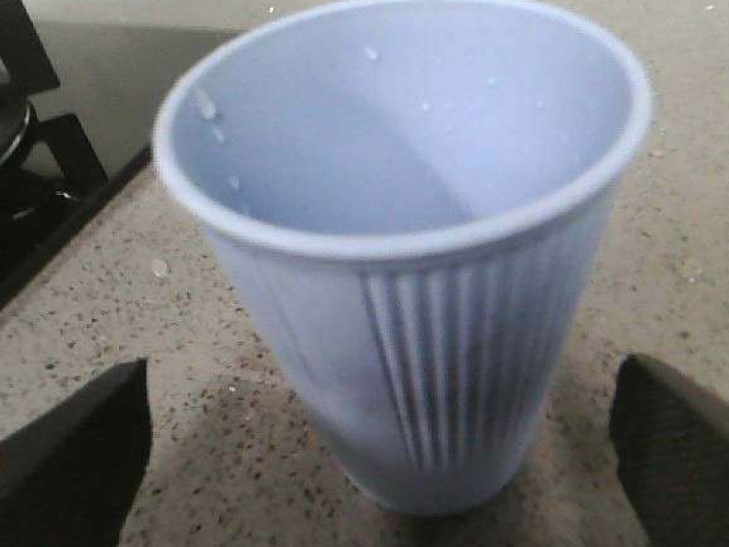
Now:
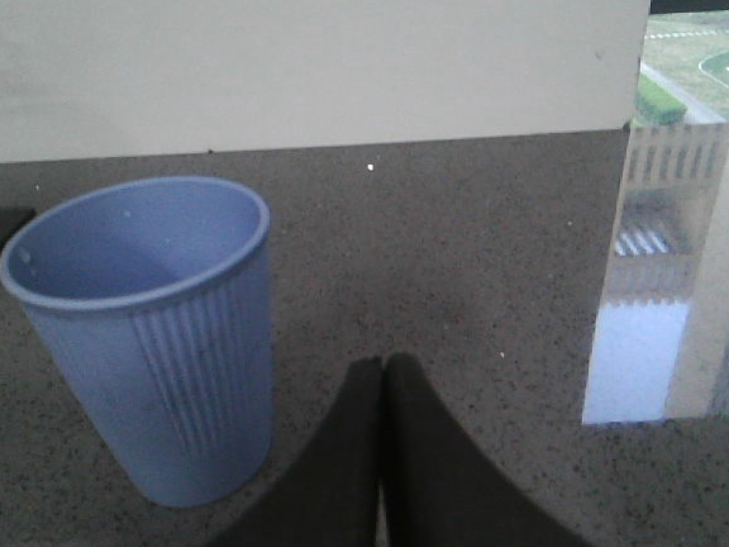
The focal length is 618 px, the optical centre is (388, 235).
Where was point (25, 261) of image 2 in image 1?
[208, 116]
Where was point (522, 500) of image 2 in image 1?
on the gripper
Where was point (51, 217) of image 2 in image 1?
[254, 42]
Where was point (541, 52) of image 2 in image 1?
out of view
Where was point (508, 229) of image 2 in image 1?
out of view
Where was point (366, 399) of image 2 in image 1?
on the gripper
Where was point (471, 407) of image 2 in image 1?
out of view
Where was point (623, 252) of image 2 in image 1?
out of view
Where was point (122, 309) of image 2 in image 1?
[347, 260]
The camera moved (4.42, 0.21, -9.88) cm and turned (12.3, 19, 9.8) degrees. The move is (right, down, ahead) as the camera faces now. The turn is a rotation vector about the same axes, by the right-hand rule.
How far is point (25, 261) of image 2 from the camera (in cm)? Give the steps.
Same point in image 1: (208, 116)
Lens distortion: small
With the camera's turn undone = (208, 116) rotated by (-12.3, -19, -9.8) degrees = (-53, 299)
Shift in x = -53 − 25 = -78 px
Pixels from centre = -53 − 388 = -441 px
Depth = (focal length × move right − pixels from centre × move ahead) / shift = (618 × 4.42 − (-441) × (-9.88)) / (-78) = (2731.56 − 4357.08) / (-78) = -1625.52 / (-78) = 20.8 cm
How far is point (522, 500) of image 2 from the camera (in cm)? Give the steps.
Same point in image 1: it moves with the camera, so can't triangulate
Estimated depth ≈ 7.0 cm
